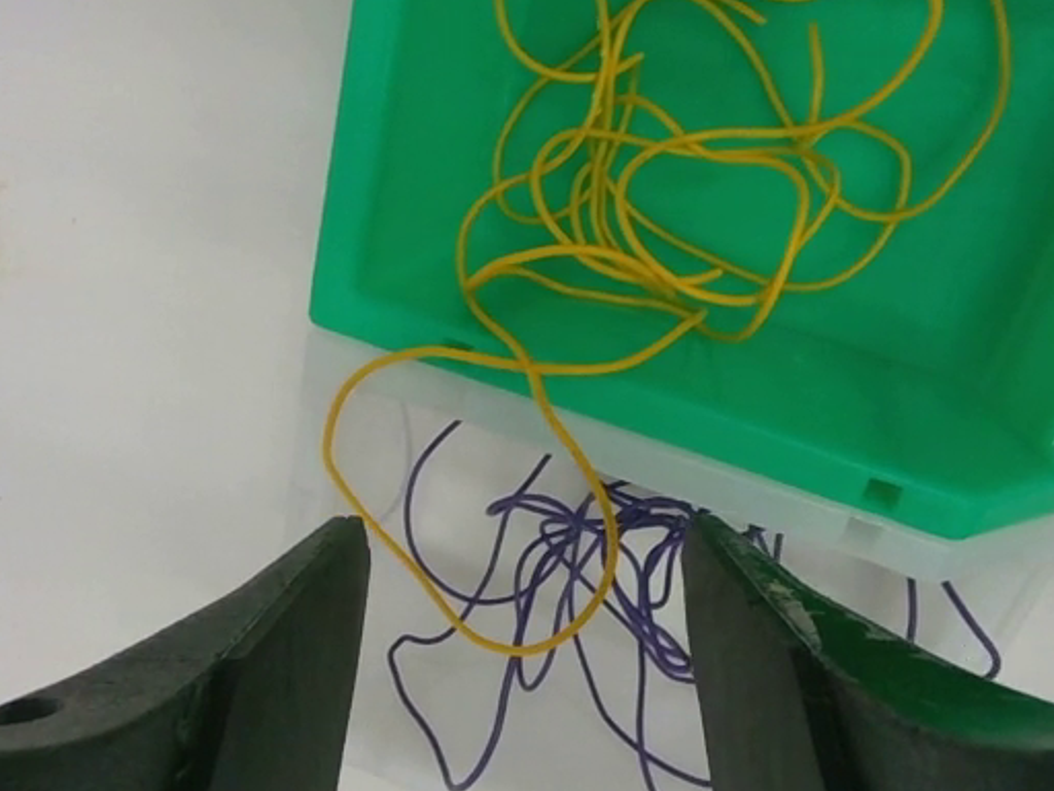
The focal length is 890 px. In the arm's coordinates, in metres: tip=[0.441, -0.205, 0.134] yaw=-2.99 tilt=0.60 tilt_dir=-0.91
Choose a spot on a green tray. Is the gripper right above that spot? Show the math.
Green tray: at (935, 392)
Spot straight below the gripper: (586, 440)
Gap right in the picture ≈ 0.072 m
Gap up in the picture ≈ -0.001 m
Picture right, in the arm's axes = (cos(yaw), sin(yaw)) = (cos(-2.99), sin(-2.99)) = (-0.989, -0.151)
Picture up, in the arm's axes = (-sin(yaw), cos(yaw)) = (0.151, -0.989)
Move = gap right · picture right + gap up · picture up = 0.072 · (-0.989, -0.151) + (-0.001) · (0.151, -0.989) = (-0.071, -0.010) m
Target = tip + move = (0.441, -0.205) + (-0.071, -0.010) = (0.370, -0.215) m
Distance to move = √((-0.071)² + (-0.010)²) = 0.072 m
Lined up (within 0.02 m)? 0.072 ≥ 0.02, so no
